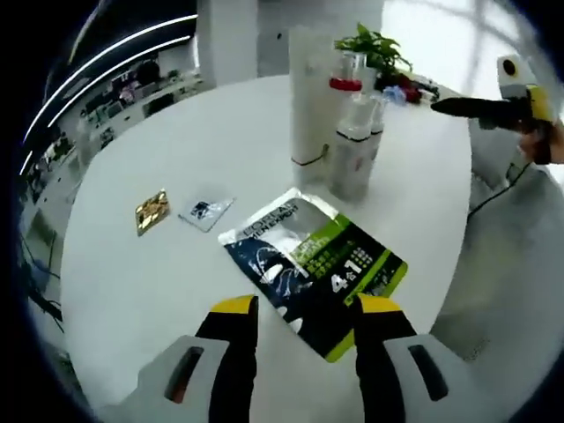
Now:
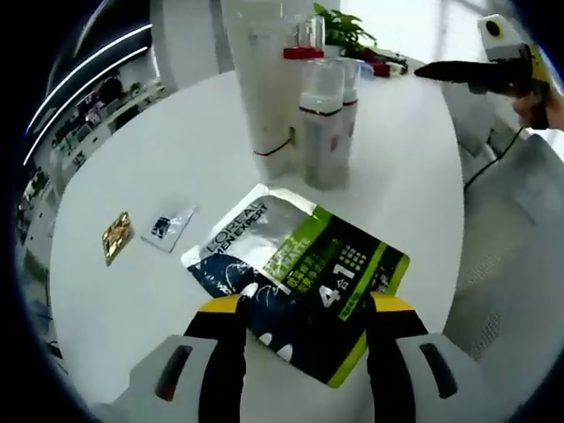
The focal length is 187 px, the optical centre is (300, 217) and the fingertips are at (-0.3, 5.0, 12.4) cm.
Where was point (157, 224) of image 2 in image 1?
[196, 206]
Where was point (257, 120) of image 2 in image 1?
[300, 136]
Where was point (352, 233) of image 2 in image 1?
[363, 239]
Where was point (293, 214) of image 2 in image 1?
[318, 216]
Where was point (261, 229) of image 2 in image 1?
[291, 224]
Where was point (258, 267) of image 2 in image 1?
[285, 252]
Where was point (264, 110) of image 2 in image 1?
[307, 128]
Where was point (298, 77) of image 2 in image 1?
[338, 106]
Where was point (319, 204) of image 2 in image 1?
[341, 211]
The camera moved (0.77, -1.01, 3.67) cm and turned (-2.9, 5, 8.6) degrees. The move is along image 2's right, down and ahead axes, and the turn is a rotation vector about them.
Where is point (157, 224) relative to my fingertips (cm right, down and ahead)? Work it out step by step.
Match in image 1: (196, 206)
Lens distortion: too large to triangulate
Depth: about 16.3 cm
Right of the camera: about -16.0 cm
Down from the camera: about 0.8 cm
Offset = (right, down, depth) - fingertips = (-16.0, 0.8, 16.3) - (-0.3, 5.0, 12.4) = (-15.7, -4.2, 3.9) cm
Between the fingers? no
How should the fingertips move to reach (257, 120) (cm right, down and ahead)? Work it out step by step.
Match in image 1: (300, 136)
Lens distortion: too large to triangulate
Depth: about 14.3 cm
Right of the camera: about -3.7 cm
Down from the camera: about -8.4 cm
Offset = (right, down, depth) - fingertips = (-3.7, -8.4, 14.3) - (-0.3, 5.0, 12.4) = (-3.4, -13.4, 1.9) cm
Between the fingers? no
